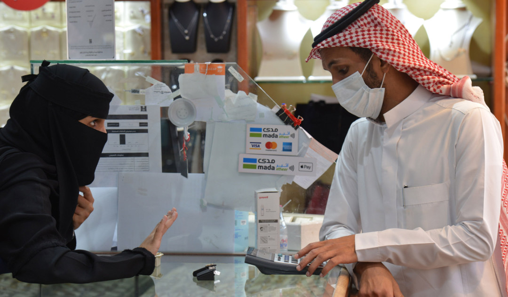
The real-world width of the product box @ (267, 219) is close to 0.05 m.
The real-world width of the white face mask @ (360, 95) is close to 0.14 m.
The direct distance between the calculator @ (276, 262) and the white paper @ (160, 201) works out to 0.41 m.
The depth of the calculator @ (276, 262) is 1.45 m.
